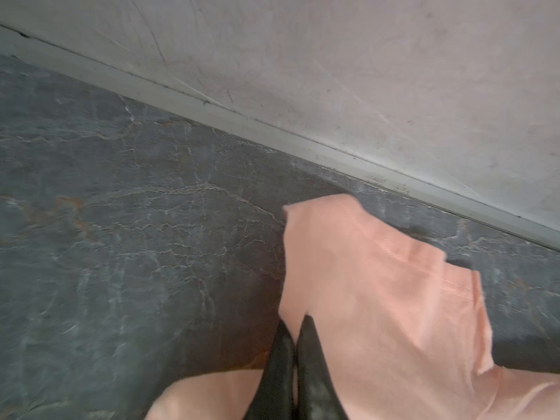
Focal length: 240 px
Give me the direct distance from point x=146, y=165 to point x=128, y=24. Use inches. 3.2 in
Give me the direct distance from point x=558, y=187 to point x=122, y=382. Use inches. 13.4 in
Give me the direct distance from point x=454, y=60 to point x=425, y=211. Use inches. 4.5 in
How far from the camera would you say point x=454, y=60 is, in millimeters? 115 mm
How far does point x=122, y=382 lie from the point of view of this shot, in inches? 5.4 in
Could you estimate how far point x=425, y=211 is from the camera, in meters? 0.195 m
